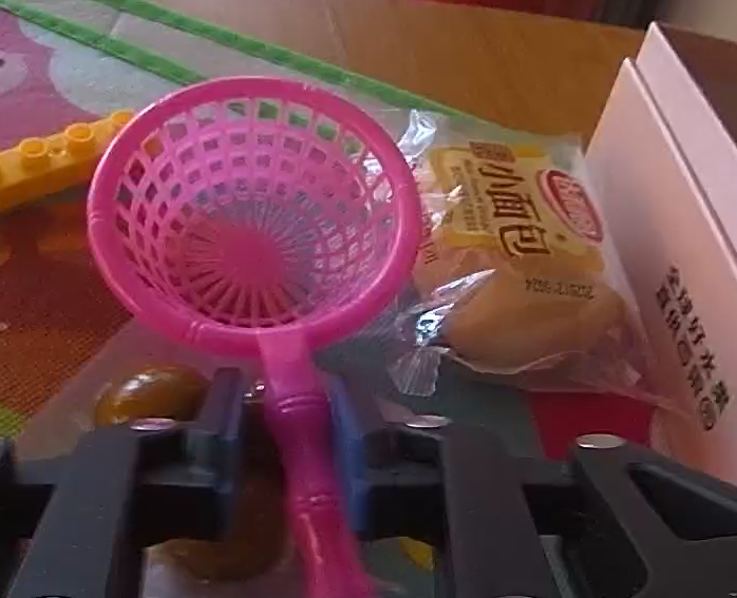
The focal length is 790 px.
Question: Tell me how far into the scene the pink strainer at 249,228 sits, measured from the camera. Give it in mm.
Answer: 164 mm

